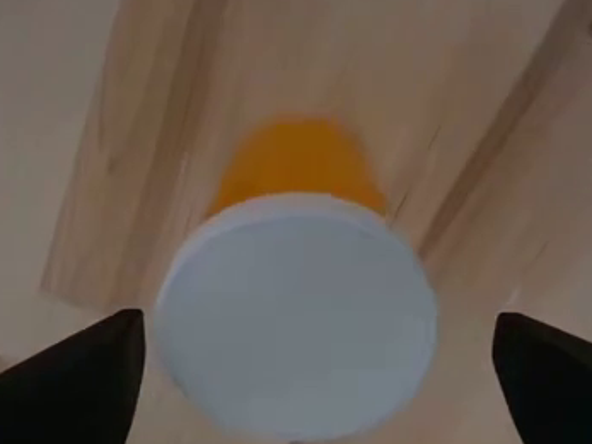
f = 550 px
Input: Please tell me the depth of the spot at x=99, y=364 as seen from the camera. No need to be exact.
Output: About 8 cm.
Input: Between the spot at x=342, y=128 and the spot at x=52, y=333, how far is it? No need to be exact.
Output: Roughly 11 cm.
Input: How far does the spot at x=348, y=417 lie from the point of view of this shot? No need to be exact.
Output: Maybe 9 cm.
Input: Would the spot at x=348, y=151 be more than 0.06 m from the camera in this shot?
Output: Yes
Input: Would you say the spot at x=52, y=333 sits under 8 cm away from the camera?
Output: No
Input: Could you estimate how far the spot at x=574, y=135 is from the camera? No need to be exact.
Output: Somewhere near 14 cm.
